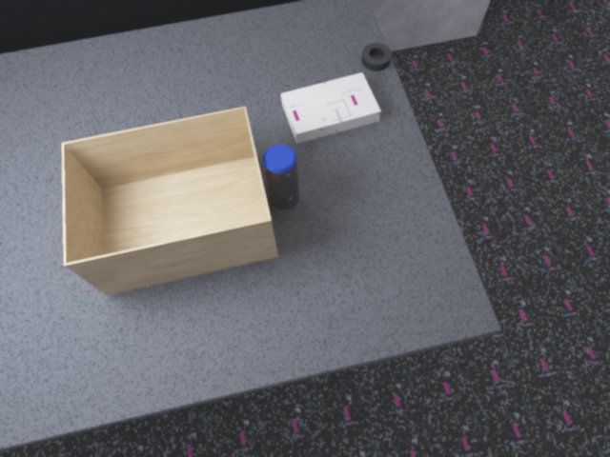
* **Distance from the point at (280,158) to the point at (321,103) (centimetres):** 22.9
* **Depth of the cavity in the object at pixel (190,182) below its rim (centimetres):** 14.2
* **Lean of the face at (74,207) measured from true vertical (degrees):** 0
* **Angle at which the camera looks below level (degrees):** 65
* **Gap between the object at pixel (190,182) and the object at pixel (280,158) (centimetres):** 0.9
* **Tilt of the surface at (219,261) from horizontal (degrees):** 90
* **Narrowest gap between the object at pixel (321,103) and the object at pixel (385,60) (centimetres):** 4.0
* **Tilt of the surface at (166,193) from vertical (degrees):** 90
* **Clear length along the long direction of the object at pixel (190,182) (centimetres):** 29.0
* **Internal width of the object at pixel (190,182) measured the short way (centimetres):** 20.7
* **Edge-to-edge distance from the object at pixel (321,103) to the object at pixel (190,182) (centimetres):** 8.3
